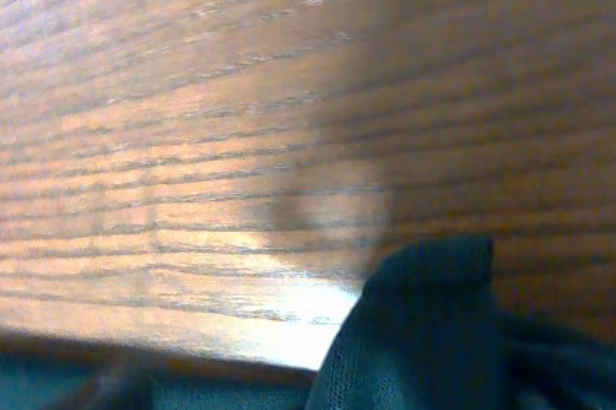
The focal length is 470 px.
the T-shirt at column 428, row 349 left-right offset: 2.0 cm right
